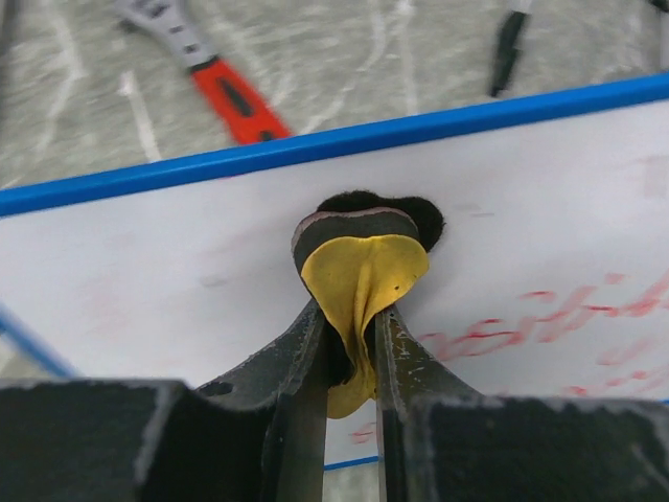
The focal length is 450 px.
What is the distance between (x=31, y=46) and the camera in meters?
0.351

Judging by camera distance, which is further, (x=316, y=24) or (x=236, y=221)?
(x=316, y=24)

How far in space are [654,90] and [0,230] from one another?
6.82 inches

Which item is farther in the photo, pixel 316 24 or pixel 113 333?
pixel 316 24

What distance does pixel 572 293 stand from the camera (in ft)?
0.537

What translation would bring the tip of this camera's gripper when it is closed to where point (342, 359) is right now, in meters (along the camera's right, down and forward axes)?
(-0.005, 0.012, -0.020)

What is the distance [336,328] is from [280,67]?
11.45 inches

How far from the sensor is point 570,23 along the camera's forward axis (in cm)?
39.4

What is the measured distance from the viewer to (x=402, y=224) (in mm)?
122

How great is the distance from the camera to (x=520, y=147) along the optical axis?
118 mm

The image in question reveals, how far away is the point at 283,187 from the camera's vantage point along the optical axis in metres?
0.124

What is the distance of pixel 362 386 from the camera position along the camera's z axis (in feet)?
0.445

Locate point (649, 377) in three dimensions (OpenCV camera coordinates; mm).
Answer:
(164, 66, 219)

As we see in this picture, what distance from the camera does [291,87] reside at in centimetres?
35.4

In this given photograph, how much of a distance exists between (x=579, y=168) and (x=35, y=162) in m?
0.340

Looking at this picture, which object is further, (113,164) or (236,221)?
(113,164)

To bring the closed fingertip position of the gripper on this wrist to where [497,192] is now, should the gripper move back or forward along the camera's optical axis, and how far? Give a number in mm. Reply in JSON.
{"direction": "back", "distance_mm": 21}

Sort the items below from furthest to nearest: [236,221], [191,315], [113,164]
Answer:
1. [113,164]
2. [191,315]
3. [236,221]

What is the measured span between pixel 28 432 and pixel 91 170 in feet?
1.085

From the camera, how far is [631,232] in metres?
0.143

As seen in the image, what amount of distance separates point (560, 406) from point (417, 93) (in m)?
0.360

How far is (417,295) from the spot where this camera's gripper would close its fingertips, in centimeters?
2.4

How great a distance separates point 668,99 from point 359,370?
11.2 cm

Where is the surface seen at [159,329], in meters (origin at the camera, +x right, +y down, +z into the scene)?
(-0.059, 0.027, 0.160)

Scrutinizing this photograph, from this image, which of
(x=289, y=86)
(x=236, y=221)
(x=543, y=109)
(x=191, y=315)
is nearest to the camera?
(x=543, y=109)

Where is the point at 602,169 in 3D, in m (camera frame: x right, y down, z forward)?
(0.078, -0.024, 0.124)

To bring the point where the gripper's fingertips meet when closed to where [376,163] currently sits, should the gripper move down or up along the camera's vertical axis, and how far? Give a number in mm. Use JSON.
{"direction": "up", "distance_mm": 42}
